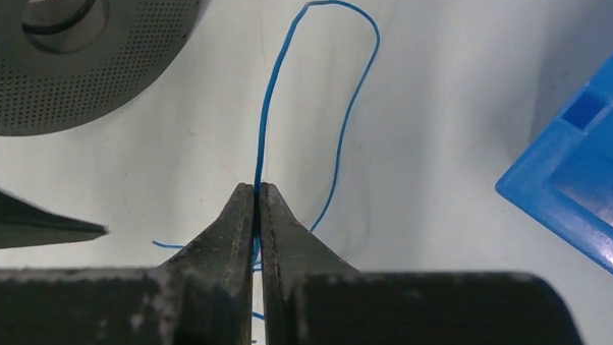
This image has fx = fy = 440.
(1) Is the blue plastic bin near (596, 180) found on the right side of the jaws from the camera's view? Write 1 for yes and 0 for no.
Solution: 1
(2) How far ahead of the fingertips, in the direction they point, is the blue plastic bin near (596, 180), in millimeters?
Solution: 44 mm
